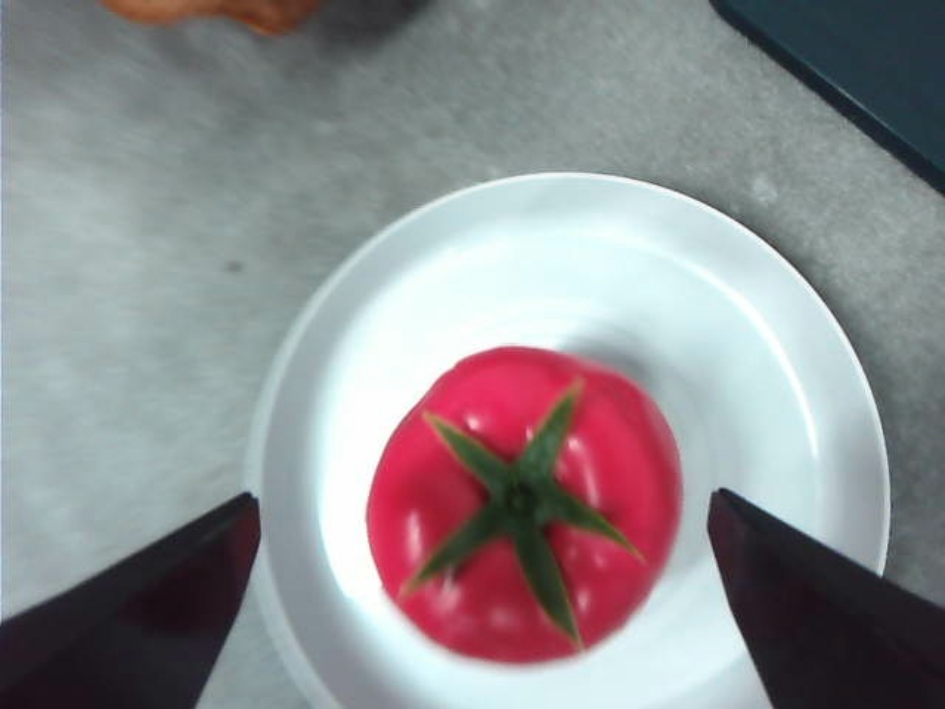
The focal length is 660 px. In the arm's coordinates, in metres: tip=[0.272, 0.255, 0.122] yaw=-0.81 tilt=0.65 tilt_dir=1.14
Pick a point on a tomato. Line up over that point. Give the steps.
Tomato: at (527, 502)
Going straight down, the gripper lands at: (517, 511)
Error right in the image ≈ 0.002 m
Error up in the image ≈ 0.002 m
Image right, in the arm's axes = (cos(yaw), sin(yaw)) = (cos(-0.81), sin(-0.81)) = (0.689, -0.724)
Image up, in the arm's axes = (-sin(yaw), cos(yaw)) = (0.724, 0.689)
Move = error right × image right + error up × image up = 0.002 × (0.689, -0.724) + 0.002 × (0.724, 0.689) = (0.003, 0.000) m
Target = tip + move = (0.272, 0.255) + (0.003, 0.000) = (0.275, 0.255) m
Length of the move = √(0.003² + 0.000²) = 0.003 m
Already lined up (within 0.02 m)? 0.003 < 0.02, so yes
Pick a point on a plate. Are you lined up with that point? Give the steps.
Plate: at (353, 384)
Going straight down, the gripper lands at: (517, 511)
Error right in the image ≈ -0.070 m
Error up in the image ≈ 0.041 m
Image right, in the arm's axes = (cos(yaw), sin(yaw)) = (cos(-0.81), sin(-0.81)) = (0.689, -0.724)
Image up, in the arm's axes = (-sin(yaw), cos(yaw)) = (0.724, 0.689)
Move = error right × image right + error up × image up = -0.070 × (0.689, -0.724) + 0.041 × (0.724, 0.689) = (-0.019, 0.079) m
Target = tip + move = (0.272, 0.255) + (-0.019, 0.079) = (0.253, 0.334) m
Length of the move = √((-0.019)² + 0.079²) = 0.081 m
Lined up (within 0.02 m)? 0.081 ≥ 0.02, so no
